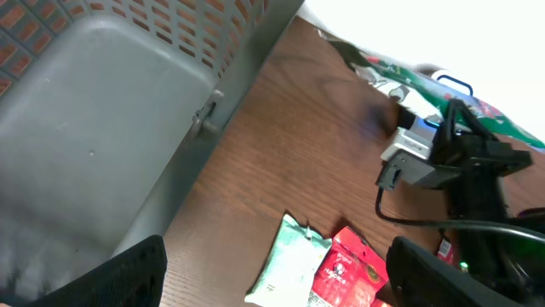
1. Drag the mint-green packet at x=438, y=93 horizontally toward the nearest side edge of the frame. Which of its sides is at the front, right or left? Format: JSON
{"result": "right"}
2. With pixel x increasing to the right, is the image centre's x minus the mint-green packet at x=438, y=93's x-coordinate positive or negative? Format: JSON
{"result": "negative"}
3. If you pan a magnifier upward starting at the photo's bottom edge, which of the package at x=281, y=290 or the mint-green packet at x=438, y=93 does it pass over first? Format: JSON
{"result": "the package"}
